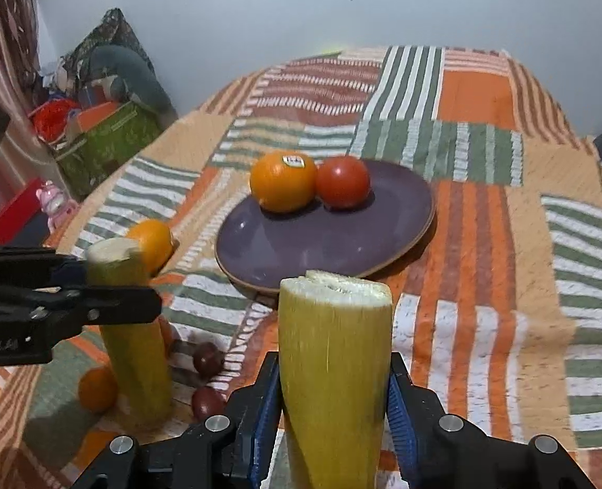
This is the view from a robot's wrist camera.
Question: Pixel [556, 246] — depth? (Unit: centimeters)
Answer: 19.6

Question: whether pixel [426, 361] is farther from the viewer than pixel [405, 198]
Answer: no

Question: Measure the straight-line distance from pixel [399, 143] to pixel [451, 161]. (Unit: centimeters)
Answer: 7.0

Question: Please compare pixel [451, 161] and pixel [427, 425] and say which is nearer to the camera.
Answer: pixel [427, 425]

Question: Is the separation between pixel [399, 143] and the camera under 17 cm?
Answer: no

Question: What depth does the camera see pixel [320, 359] at? (Unit: centimeters)
Answer: 8.2

Question: Tell me how far it is between pixel [556, 246] and pixel [320, 359]. (Unit: centimeters)
Answer: 22.7

Question: Estimate how far pixel [426, 361] lies from pixel [427, 425] in the physical scene. (Unit: centimeters)
Answer: 10.8

